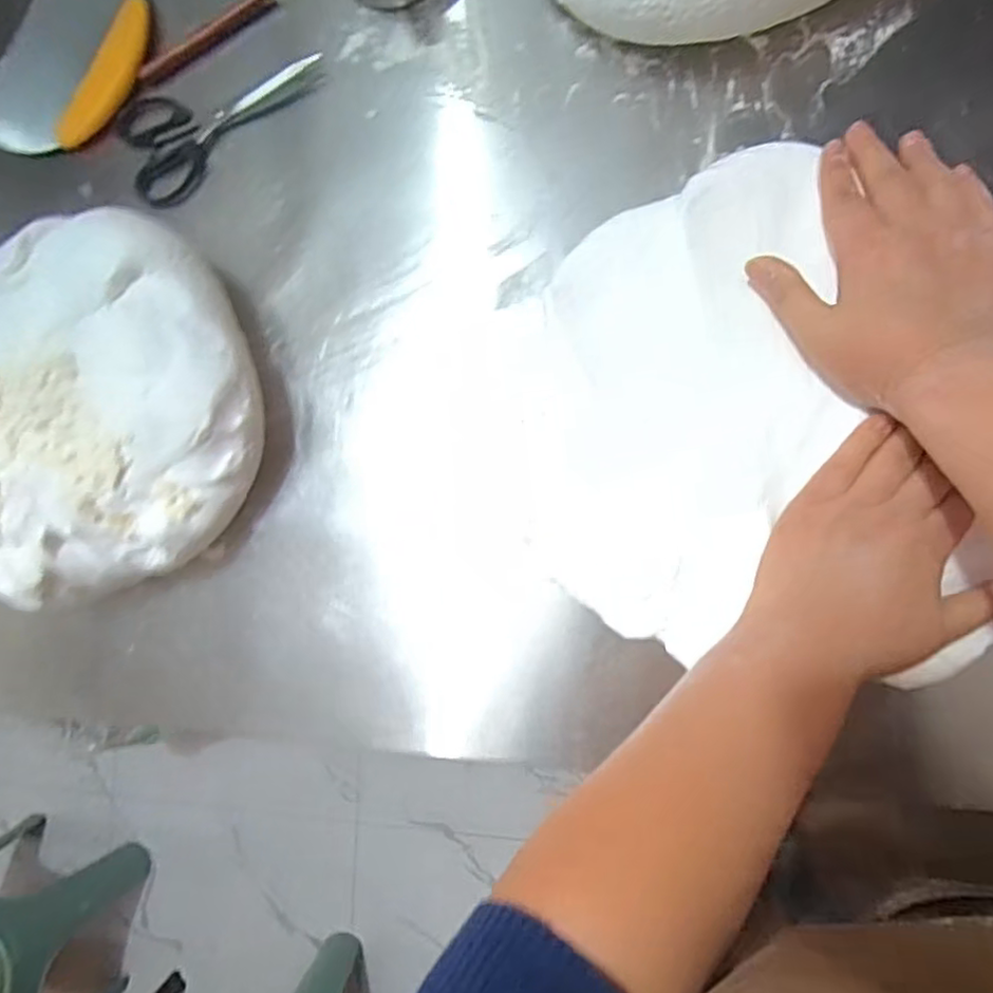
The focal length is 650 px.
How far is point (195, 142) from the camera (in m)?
0.444
